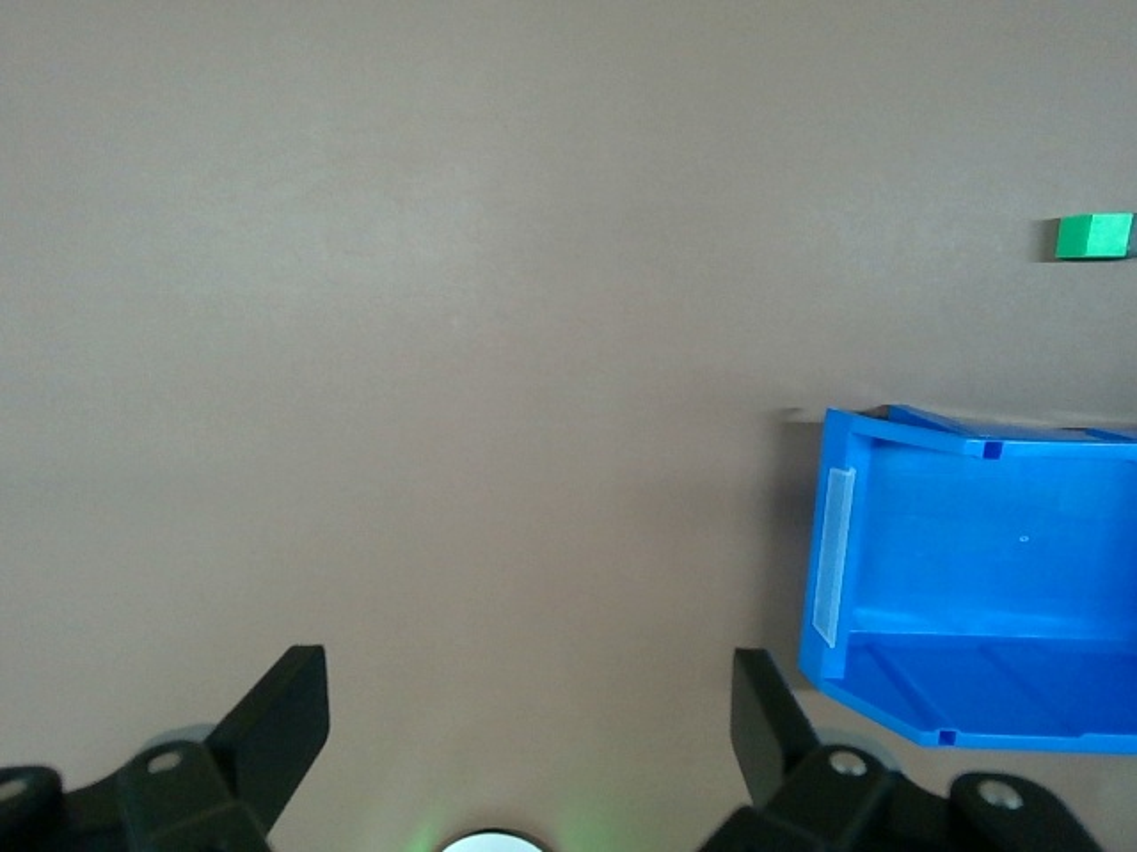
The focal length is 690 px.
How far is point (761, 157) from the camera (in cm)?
57.8
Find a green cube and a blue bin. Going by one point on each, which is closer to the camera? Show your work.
Green cube: pixel (1091, 235), depth ≈ 55.1 cm
Blue bin: pixel (969, 620), depth ≈ 64.6 cm
Depths: 55.1 < 64.6
Closer to the camera: green cube
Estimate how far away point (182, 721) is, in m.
0.69
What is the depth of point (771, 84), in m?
0.57
